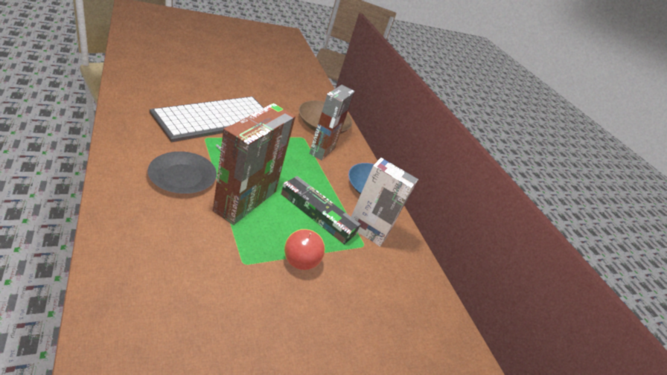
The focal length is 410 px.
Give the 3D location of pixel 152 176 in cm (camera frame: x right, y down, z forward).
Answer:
(-37.6, -2.2, 84.8)

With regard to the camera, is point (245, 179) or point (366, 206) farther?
point (366, 206)

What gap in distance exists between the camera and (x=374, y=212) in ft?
2.84

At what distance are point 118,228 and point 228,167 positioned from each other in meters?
0.23

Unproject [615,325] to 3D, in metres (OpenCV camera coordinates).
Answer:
(0.566, 0.277, 0.818)

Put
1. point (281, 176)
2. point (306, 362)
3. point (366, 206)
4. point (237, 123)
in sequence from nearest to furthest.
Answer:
1. point (306, 362)
2. point (237, 123)
3. point (366, 206)
4. point (281, 176)

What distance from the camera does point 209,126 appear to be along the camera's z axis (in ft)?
3.38

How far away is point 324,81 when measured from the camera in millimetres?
1451

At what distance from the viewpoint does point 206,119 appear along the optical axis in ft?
3.44

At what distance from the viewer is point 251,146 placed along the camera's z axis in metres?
0.71

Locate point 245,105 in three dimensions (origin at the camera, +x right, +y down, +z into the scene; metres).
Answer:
(-0.250, -0.233, 1.153)

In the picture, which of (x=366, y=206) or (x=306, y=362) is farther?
(x=366, y=206)

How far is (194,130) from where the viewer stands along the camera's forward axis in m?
1.00

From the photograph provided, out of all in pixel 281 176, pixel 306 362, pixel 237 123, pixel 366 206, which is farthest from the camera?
pixel 281 176

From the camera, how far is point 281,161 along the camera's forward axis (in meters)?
0.87

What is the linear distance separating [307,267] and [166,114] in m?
0.56

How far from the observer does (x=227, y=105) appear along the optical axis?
1.13 meters

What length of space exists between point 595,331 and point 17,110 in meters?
2.78

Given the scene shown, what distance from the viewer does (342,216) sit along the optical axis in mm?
886

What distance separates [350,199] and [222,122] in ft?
1.28

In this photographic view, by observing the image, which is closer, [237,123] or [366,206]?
[237,123]

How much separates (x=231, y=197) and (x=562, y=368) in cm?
82.8

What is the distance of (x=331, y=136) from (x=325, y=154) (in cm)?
5.9
